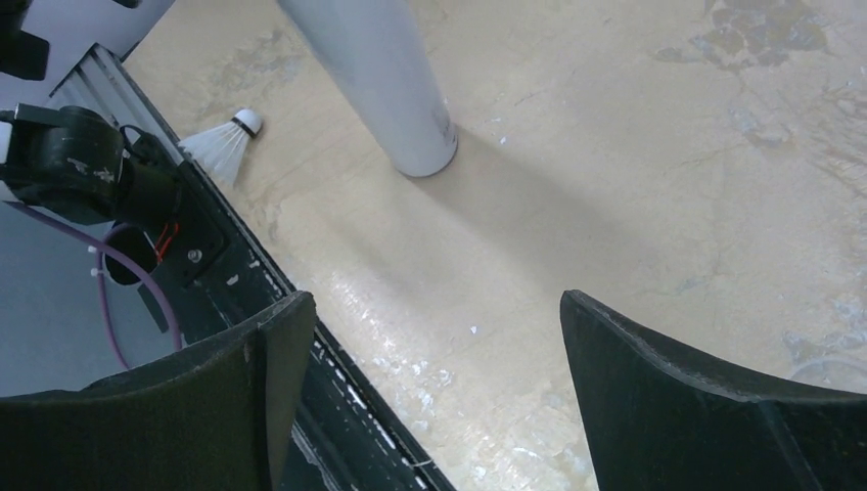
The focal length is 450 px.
Input: Using the usual image convention with the origin at the top-left corner, which has a smaller row index: the white-silver tube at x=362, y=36 or the shuttlecock? Format: JSON
Output: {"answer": "the white-silver tube"}
Input: In a sideways sweep starting at the far left edge of the camera view, does the gripper line up with the white-silver tube before or after its current spot? Format: JSON
Output: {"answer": "before"}
Input: To push the white-silver tube toward the gripper, which side of it should your hand go on, left or right, as seen from the camera? Format: JSON
Output: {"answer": "left"}
Input: Working up from the photo's lower edge, would the white-silver tube be met later than the shuttlecock? Format: JSON
Output: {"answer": "yes"}
Input: Is the gripper's left side, from the camera's view, the side facing the shuttlecock? Format: JSON
Output: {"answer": "yes"}
